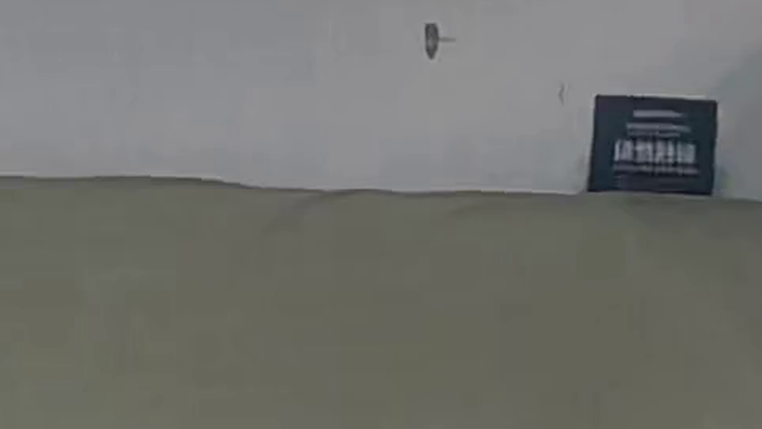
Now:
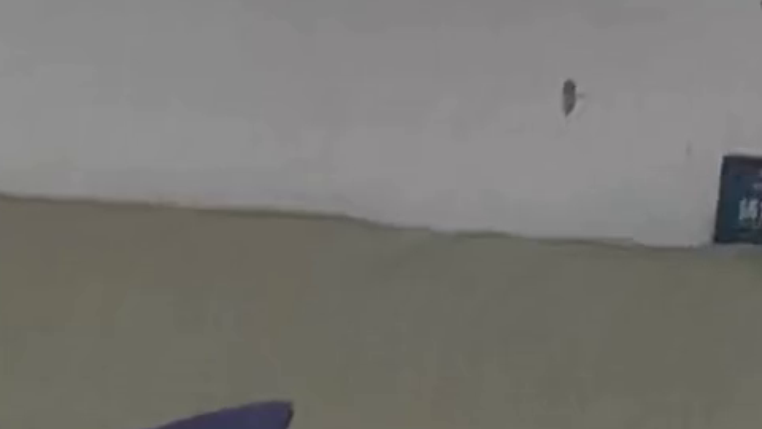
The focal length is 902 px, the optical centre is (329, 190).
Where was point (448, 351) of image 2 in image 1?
[311, 342]
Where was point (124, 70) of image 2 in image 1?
out of view
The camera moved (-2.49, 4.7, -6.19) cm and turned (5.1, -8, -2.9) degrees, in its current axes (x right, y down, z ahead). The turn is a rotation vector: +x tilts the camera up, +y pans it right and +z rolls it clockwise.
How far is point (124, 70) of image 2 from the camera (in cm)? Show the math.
Match in image 1: out of view, so can't triangulate
Depth by eye ≈ 124.1 cm
